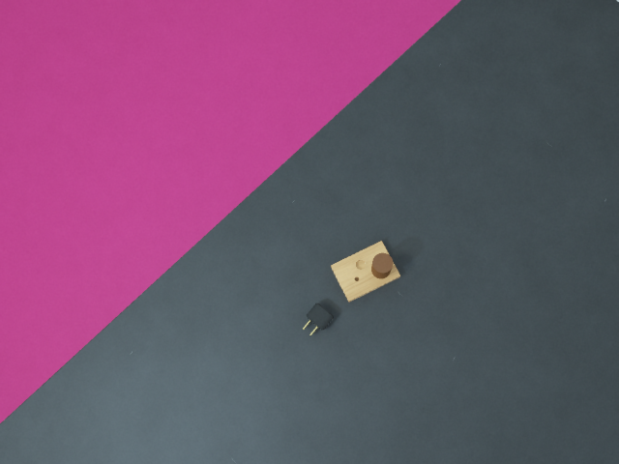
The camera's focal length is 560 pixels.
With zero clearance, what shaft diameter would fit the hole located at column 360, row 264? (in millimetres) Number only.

14

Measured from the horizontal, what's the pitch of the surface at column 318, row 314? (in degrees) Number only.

1

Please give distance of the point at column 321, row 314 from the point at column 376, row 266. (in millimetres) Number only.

99

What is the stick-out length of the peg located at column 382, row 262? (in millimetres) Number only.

42

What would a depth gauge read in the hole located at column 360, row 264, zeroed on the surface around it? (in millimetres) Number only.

5

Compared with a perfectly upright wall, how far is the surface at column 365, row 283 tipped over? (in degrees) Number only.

90

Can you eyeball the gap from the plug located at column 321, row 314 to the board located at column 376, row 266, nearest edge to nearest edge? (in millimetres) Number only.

29

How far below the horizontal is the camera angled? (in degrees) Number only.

74

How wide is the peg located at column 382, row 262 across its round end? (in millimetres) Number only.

27

